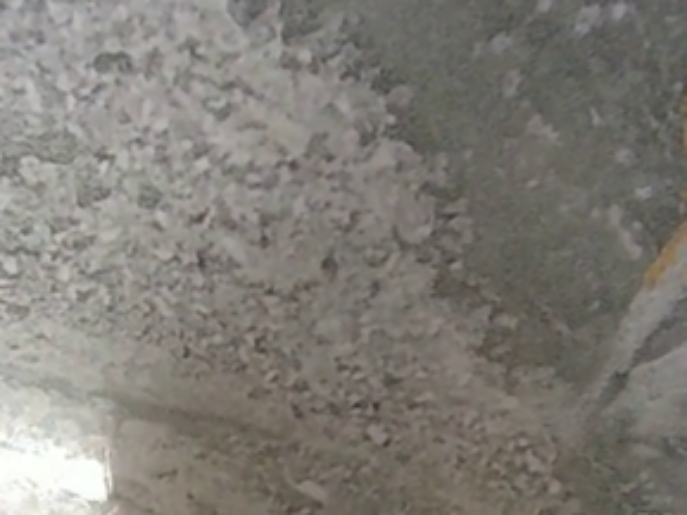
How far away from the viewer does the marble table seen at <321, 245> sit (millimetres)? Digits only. 79
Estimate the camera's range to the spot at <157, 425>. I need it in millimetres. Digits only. 84
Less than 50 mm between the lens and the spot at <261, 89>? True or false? False.
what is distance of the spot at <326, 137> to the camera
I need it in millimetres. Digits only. 76
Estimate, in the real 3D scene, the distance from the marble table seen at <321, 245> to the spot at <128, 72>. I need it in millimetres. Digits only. 23
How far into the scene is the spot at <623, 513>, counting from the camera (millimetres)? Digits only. 85
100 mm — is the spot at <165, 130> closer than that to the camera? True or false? True.
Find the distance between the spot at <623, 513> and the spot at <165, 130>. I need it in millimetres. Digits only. 59
